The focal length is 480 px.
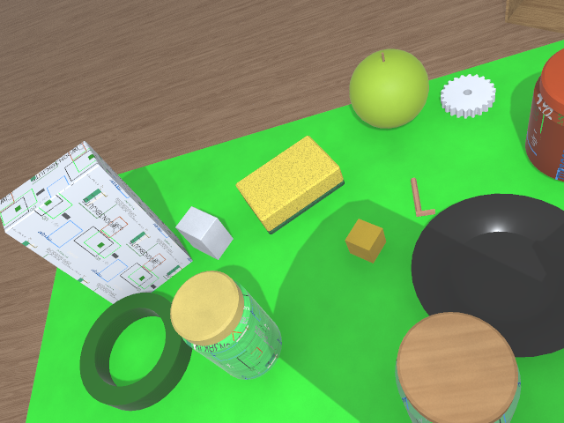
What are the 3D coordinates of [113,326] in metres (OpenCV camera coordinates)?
(-0.171, 0.116, 0.482)

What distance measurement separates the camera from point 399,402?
37.9 cm

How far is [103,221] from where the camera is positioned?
41.9 cm

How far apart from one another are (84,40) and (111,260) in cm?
206.0

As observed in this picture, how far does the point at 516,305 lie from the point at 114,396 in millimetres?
358

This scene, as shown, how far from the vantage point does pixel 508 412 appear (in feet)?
0.93

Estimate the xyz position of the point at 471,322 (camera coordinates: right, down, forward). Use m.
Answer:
(0.119, 0.070, 0.299)

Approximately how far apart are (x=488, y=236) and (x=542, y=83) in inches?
5.35

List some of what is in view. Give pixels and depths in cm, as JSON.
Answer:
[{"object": "jar", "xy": [226, 325], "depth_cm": 34.3}, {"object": "sponge", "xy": [291, 184], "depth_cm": 49.4}, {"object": "gear", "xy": [468, 96], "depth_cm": 51.3}]

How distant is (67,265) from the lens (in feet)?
1.40

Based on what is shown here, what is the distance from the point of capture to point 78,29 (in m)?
2.26

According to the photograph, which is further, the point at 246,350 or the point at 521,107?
the point at 521,107

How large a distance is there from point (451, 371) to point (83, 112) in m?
1.88

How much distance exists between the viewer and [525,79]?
1.690 feet

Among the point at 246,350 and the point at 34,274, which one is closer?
the point at 246,350

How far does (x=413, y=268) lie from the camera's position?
41.9cm

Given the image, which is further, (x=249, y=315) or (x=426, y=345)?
(x=249, y=315)

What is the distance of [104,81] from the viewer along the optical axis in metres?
1.95
